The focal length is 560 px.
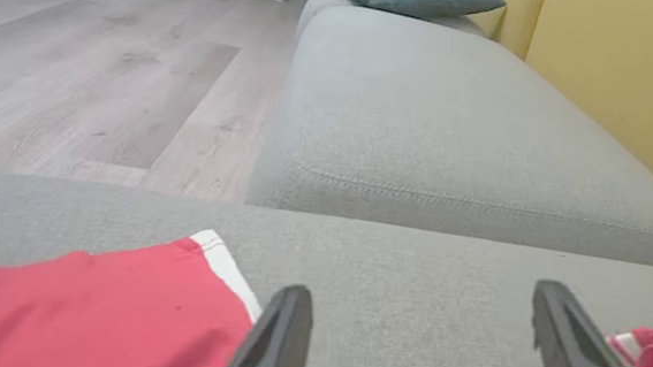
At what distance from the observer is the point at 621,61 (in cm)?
102.7

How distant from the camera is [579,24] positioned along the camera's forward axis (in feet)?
4.10

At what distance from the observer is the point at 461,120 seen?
729 mm

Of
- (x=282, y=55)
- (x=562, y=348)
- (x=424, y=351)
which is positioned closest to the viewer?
(x=562, y=348)

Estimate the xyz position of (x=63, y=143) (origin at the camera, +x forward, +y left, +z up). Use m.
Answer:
(1.329, 0.558, 0.081)

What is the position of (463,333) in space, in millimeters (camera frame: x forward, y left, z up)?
(301, -76, -83)

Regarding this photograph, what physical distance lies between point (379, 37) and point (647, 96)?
1.700 ft

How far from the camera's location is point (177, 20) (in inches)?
103.83

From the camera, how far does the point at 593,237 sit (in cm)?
59.6

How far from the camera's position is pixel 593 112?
1.09 m

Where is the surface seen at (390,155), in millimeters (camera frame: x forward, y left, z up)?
(623, -72, 30)

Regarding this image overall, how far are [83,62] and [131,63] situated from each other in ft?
0.45

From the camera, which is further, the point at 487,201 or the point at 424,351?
the point at 487,201

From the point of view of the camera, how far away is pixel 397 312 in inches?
12.36

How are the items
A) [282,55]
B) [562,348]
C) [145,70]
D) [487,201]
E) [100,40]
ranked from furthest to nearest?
[282,55], [100,40], [145,70], [487,201], [562,348]

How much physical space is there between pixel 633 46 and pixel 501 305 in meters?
0.86

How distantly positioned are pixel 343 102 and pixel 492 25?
130.4cm

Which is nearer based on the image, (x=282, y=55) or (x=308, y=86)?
(x=308, y=86)

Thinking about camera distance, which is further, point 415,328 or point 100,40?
point 100,40

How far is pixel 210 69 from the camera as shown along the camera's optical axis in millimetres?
2030

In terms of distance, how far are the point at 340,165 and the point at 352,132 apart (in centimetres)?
6.8

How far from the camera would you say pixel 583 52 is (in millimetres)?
1203

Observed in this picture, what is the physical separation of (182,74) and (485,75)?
1180mm
